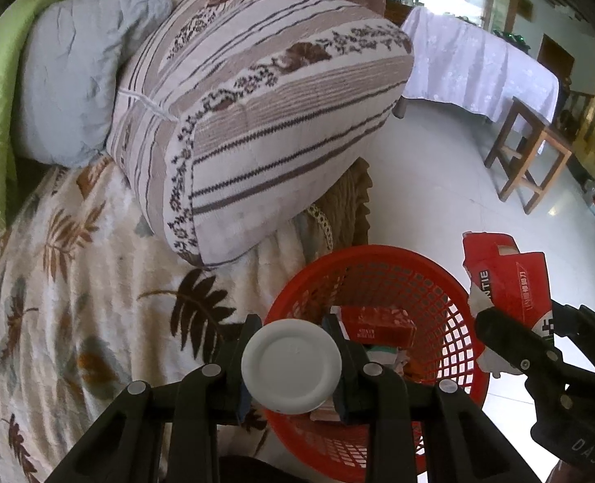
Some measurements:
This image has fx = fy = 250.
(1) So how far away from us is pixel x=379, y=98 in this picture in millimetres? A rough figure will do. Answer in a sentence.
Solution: Seen from the camera, pixel x=379, y=98 lies at a depth of 185 mm.
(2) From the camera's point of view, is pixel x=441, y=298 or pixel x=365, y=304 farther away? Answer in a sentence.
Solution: Comparing how far pixel x=365, y=304 and pixel x=441, y=298 are from the camera, the farther is pixel x=365, y=304.
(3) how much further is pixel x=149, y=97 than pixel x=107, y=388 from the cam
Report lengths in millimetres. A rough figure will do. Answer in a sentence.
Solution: From the camera, pixel x=149, y=97 is more distant than pixel x=107, y=388 by 90 mm.
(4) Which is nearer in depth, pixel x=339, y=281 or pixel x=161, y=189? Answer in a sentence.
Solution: Between pixel x=339, y=281 and pixel x=161, y=189, the one that comes first in depth is pixel x=161, y=189.
